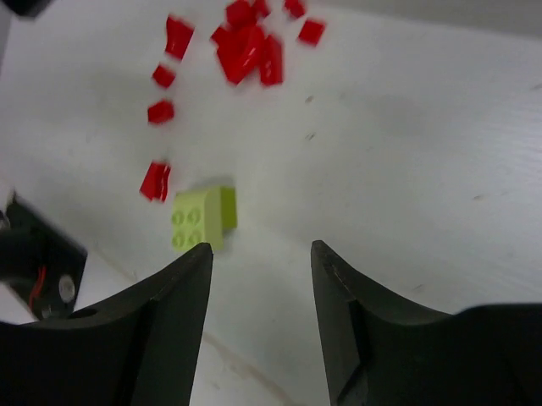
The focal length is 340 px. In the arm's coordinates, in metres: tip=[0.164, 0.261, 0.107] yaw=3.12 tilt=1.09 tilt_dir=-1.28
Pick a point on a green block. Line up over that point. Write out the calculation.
Green block: pixel (206, 211)
Where the gripper would land: (332, 248)
Gap right in the picture ≈ -0.078 m
Gap up in the picture ≈ 0.026 m
Picture right, in the arm's axes = (cos(yaw), sin(yaw)) = (cos(3.12), sin(3.12)) = (-1.000, 0.022)
Picture up, in the arm's axes = (-sin(yaw), cos(yaw)) = (-0.022, -1.000)
Move = gap right × picture right + gap up × picture up = -0.078 × (-1.000, 0.022) + 0.026 × (-0.022, -1.000) = (0.077, -0.028) m
Goal = tip + move = (0.164, 0.261) + (0.077, -0.028) = (0.241, 0.233) m
Length of the move = √(0.077² + (-0.028)²) = 0.082 m
Lined up before the move (within 0.02 m)? 0.082 ≥ 0.02, so no
